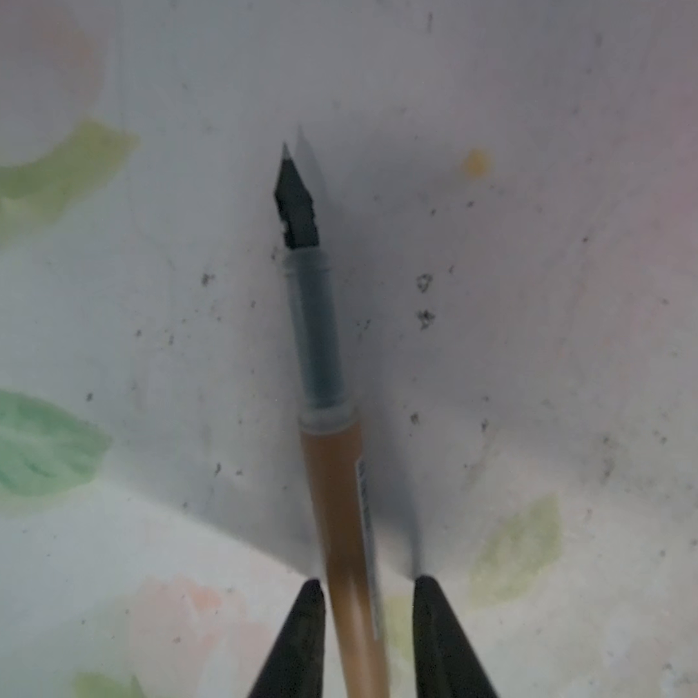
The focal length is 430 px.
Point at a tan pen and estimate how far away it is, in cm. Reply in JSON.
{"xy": [329, 417], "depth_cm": 8.2}
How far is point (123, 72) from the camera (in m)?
0.075
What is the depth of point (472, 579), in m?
0.101
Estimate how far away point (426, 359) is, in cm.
8.6
